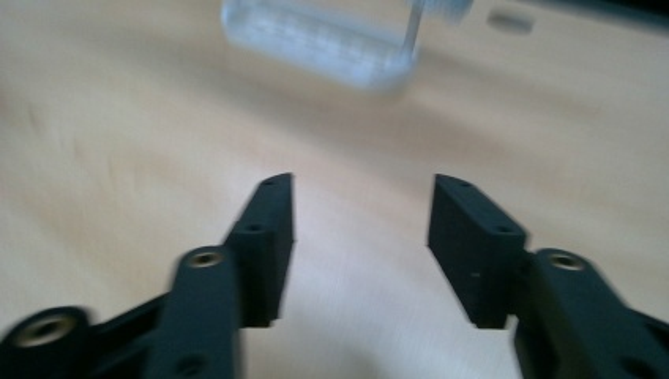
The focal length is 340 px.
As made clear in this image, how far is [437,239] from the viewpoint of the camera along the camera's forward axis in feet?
0.322

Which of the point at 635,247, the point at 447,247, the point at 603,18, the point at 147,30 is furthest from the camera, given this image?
the point at 603,18

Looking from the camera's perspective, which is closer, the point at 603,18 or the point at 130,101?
the point at 130,101

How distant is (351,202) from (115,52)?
23.6 cm

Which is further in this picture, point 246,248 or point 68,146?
point 68,146

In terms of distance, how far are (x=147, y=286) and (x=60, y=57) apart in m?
0.228

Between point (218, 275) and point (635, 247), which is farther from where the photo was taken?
point (635, 247)

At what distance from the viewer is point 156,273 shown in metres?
0.152

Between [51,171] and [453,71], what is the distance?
0.292 metres

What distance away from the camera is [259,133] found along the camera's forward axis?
0.219 metres

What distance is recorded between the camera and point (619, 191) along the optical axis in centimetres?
20.7

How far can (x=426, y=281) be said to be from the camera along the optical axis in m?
0.158

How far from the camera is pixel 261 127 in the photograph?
0.731ft

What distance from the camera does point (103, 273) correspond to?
0.150 metres

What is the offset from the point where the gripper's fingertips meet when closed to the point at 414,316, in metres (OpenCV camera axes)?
(0.026, 0.048, 0.034)

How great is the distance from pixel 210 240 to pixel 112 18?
27.5 centimetres

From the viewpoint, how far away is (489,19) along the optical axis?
37.7 centimetres

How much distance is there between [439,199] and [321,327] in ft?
0.259

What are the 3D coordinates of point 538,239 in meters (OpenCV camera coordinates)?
(0.108, 0.026, 0.179)

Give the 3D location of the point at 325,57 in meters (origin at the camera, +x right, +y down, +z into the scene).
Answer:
(-0.006, -0.102, 0.266)

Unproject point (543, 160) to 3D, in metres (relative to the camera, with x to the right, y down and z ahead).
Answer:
(0.136, -0.019, 0.222)

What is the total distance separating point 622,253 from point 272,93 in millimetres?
231

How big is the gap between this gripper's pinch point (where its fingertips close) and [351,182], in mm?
84

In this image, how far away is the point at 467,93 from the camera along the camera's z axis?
269 mm

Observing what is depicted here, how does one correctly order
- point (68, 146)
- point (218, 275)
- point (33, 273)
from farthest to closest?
point (68, 146) → point (33, 273) → point (218, 275)

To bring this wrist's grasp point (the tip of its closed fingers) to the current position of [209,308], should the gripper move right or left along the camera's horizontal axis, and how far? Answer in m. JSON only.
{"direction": "left", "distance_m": 0.030}

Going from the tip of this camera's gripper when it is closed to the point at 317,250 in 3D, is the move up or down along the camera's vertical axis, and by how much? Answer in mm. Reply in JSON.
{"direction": "down", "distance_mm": 23}
